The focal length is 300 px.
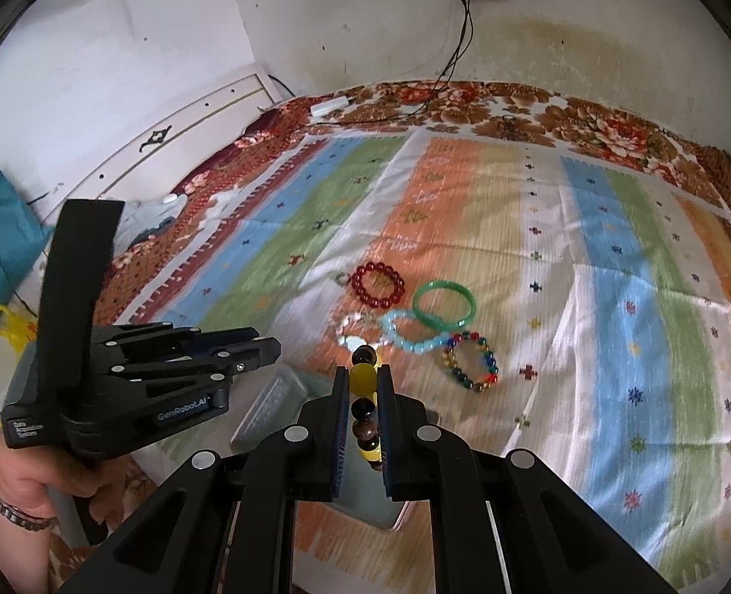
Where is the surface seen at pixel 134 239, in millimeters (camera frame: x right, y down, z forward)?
(-593, -154, 596)

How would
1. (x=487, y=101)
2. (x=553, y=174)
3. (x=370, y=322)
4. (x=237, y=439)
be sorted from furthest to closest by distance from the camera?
(x=487, y=101) > (x=553, y=174) > (x=370, y=322) > (x=237, y=439)

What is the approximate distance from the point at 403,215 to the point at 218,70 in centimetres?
110.4

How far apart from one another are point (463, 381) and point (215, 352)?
223mm

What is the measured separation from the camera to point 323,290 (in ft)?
1.272

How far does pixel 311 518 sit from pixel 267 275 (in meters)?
0.332

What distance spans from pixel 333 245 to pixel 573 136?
28.87 inches

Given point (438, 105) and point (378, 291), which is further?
point (438, 105)

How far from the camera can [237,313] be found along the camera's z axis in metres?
0.388

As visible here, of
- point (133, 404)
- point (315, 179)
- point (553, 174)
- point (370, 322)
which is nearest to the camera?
point (133, 404)

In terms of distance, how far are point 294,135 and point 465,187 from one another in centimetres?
63.6

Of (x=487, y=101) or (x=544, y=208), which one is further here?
(x=487, y=101)

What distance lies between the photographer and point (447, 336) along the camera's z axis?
0.313 m

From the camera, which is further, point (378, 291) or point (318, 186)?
point (318, 186)

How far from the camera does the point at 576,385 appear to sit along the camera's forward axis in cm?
23.9

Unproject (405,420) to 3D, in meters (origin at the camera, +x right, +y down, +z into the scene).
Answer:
(0.012, 0.036, 0.083)

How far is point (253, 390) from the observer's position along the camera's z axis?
0.988 ft

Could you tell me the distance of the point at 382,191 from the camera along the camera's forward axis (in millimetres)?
532

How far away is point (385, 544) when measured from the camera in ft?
0.593

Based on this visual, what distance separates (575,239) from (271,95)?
1.311 metres

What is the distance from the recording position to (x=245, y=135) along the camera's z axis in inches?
37.01

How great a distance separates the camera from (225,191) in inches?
27.11

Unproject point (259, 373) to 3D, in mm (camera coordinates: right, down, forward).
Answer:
(-119, 85, 316)
